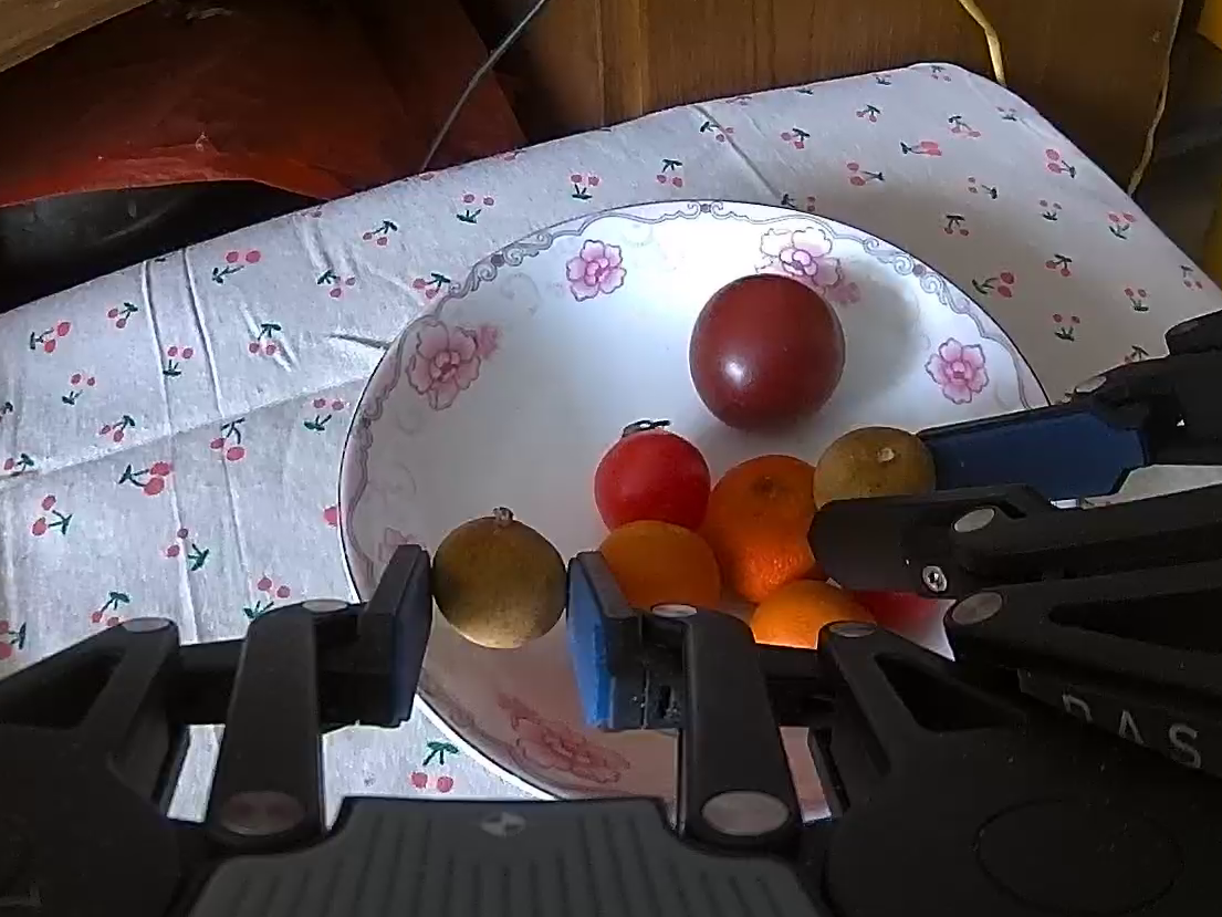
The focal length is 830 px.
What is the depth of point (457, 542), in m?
0.157
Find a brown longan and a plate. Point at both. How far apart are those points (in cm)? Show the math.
Brown longan: pixel (499, 583), depth ≈ 15.1 cm
Plate: pixel (495, 362), depth ≈ 23.7 cm
Gap in the image plane ≈ 4.3 cm
Depth gap = 23.7 − 15.1 = 8.6 cm
Distance = √(gap in the image plane² + depth gap²) = √(4.3² + 8.6²) = 9.6 cm
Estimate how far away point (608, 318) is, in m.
0.247
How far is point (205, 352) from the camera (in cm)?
26.7
